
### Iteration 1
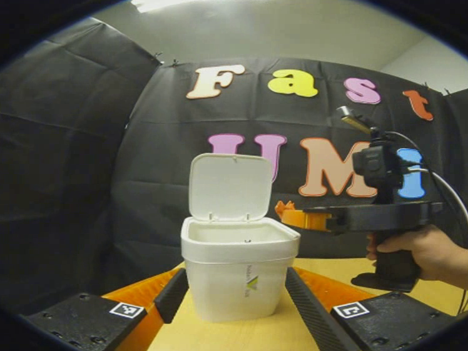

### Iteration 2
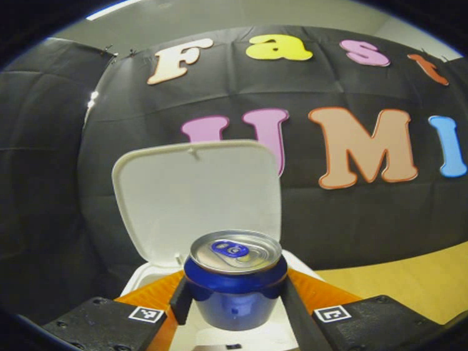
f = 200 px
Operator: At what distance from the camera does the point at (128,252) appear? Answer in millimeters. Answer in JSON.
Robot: {"answer_mm": 624}
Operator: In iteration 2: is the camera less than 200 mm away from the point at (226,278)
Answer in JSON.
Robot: {"answer": true}
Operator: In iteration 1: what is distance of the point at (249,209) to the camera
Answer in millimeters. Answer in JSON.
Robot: {"answer_mm": 470}
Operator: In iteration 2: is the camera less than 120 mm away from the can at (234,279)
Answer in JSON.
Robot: {"answer": true}
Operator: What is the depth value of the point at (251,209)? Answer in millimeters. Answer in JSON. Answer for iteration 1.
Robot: {"answer_mm": 471}
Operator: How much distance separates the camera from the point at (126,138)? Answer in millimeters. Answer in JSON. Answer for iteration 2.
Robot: {"answer_mm": 623}
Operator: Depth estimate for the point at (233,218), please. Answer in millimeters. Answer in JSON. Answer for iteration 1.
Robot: {"answer_mm": 466}
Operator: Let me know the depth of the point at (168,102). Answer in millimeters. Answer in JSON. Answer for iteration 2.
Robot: {"answer_mm": 612}
